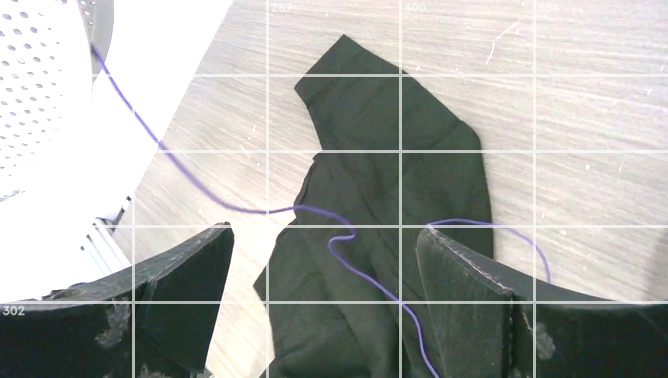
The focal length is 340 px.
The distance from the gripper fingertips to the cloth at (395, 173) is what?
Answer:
It's 25.5 cm.
